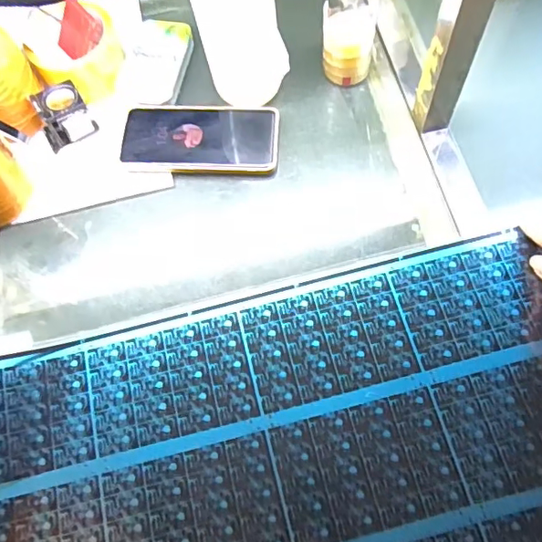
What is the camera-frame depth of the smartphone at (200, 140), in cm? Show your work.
Edge pixels: (121, 139), (279, 142)
Real span across the line of sight: about 16.3 cm
Span in the image = sqrt((279 - 121)^2 + (142 - 139)^2) = 158 px
Focal length: about 520 px
Depth = focal length * real span / span in the image = 520 * 16.3 / 158 = 53.6 cm
